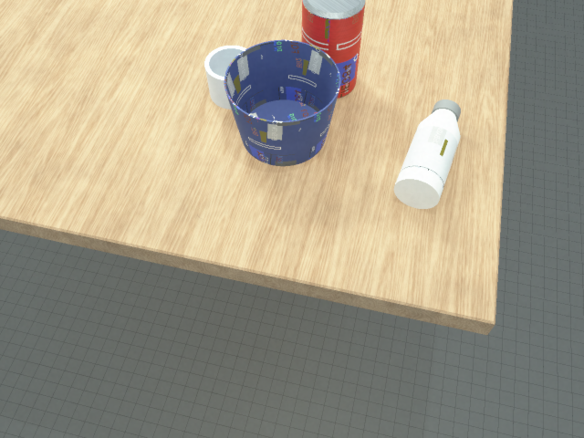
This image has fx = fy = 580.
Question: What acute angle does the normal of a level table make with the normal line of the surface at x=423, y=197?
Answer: ~90°

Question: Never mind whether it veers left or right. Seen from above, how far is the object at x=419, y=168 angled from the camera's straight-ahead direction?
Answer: ~23°

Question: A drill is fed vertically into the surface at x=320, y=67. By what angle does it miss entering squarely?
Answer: ~82°

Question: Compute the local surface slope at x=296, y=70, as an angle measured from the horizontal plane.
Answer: ~82°

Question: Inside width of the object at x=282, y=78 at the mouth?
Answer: ~116 mm

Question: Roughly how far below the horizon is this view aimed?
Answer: ~57°

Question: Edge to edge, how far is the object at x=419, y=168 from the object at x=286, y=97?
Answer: ~88 mm

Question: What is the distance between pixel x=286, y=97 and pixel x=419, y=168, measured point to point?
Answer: ~193 mm

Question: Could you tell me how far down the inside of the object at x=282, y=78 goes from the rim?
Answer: ~78 mm

